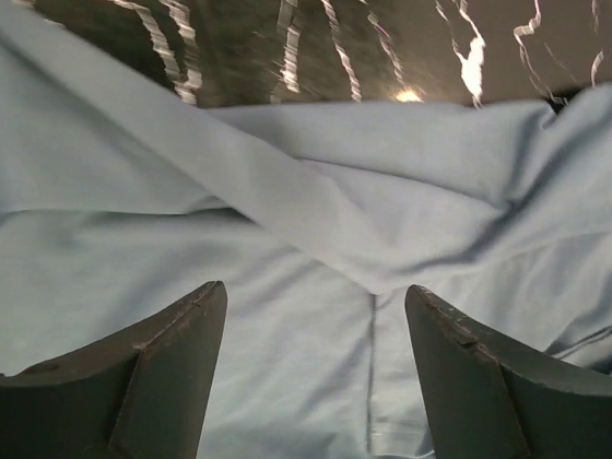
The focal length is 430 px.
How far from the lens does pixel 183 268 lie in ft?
0.710

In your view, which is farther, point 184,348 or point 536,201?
point 536,201

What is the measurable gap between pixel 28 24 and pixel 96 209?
7.8cm

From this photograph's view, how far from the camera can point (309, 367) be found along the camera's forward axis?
0.250 metres

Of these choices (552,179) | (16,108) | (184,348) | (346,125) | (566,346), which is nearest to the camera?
(184,348)

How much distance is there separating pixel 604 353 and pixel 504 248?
0.139 meters

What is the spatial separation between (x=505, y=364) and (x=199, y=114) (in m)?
0.169

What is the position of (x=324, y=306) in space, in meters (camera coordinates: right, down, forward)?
(0.010, 0.044, 0.242)

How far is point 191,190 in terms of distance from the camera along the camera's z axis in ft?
0.681

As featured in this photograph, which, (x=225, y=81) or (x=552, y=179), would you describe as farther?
(x=552, y=179)

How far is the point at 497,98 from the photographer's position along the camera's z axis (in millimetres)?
235

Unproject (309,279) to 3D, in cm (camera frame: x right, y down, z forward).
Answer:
(0.2, 2.7, 23.5)

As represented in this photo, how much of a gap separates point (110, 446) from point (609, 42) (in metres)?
0.308

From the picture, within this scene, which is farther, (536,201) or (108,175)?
(536,201)

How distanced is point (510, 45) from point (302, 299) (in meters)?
0.180

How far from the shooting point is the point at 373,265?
0.795 feet

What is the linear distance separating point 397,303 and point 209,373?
0.150 m

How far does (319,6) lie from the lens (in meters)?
0.200

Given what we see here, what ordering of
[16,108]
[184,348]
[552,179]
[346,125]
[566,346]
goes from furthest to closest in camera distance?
[566,346] > [552,179] > [346,125] > [16,108] > [184,348]

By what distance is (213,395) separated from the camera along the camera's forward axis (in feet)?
0.784

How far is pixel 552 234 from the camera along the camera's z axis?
0.269 meters

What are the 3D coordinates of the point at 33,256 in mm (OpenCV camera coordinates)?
(-125, 12, 198)

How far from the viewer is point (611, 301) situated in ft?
0.976
